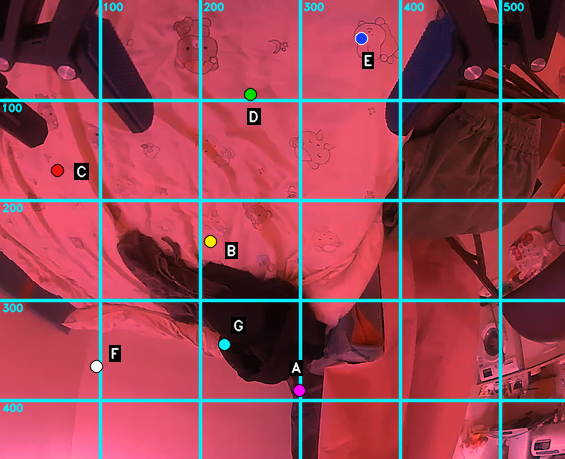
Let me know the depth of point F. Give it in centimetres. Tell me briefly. Roughly 137.9cm from the viewpoint.
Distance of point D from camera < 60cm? Yep.
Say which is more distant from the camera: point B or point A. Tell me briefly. Looks like point A.
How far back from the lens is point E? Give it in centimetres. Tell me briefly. Close to 20.8cm.
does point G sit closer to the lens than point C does Nope.
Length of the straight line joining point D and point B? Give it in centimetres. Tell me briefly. Straight line: 33.2cm.
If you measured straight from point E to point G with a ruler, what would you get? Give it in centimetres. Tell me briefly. Straight line: 66.6cm.
